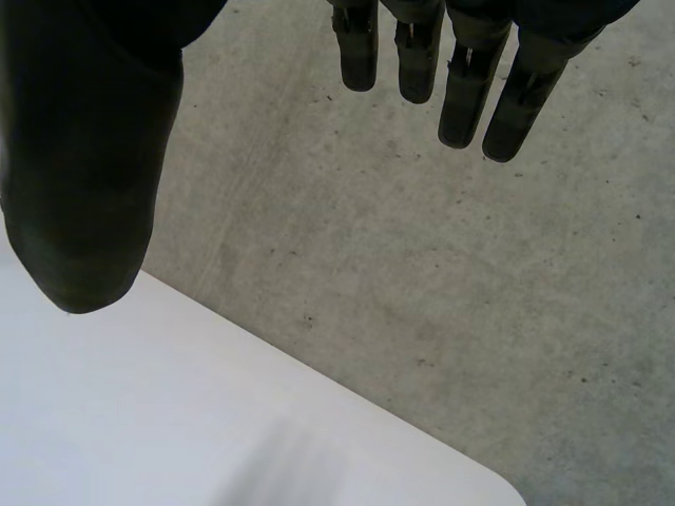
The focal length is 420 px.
With pixel <349, 452> as zero, what's the depth of pixel <280, 71>?

92 mm

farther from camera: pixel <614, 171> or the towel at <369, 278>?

not in view

Point to the table.

<158, 423>

